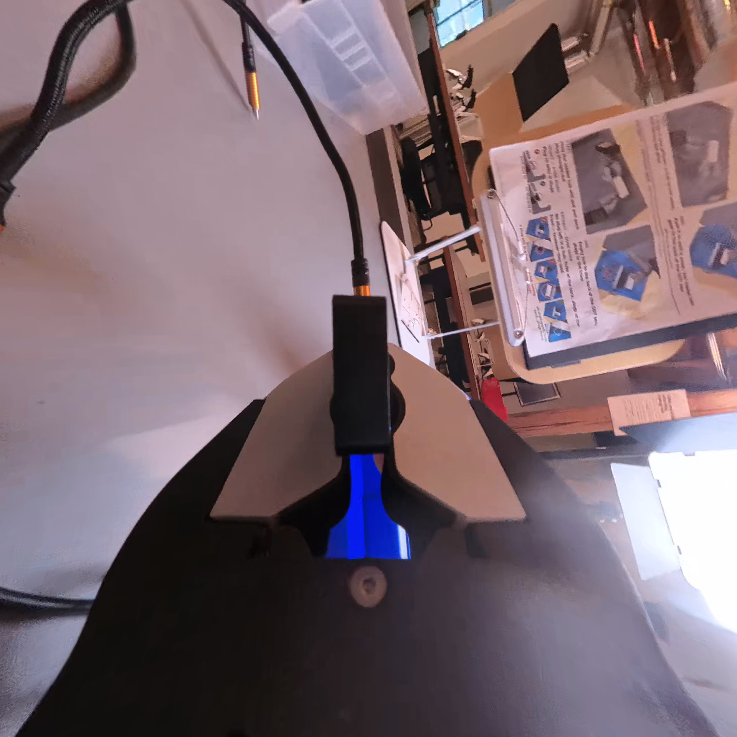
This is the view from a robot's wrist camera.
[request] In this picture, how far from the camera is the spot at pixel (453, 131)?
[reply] I'd estimate 165.0 cm.
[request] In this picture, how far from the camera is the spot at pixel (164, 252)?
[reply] I'd estimate 14.9 cm.
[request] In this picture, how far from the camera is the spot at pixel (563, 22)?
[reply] I'd estimate 378.9 cm.
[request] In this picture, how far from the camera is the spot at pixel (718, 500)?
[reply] I'd estimate 45.5 cm.
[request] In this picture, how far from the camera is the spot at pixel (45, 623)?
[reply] I'd estimate 9.2 cm.
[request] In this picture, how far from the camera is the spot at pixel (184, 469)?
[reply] I'd estimate 7.3 cm.
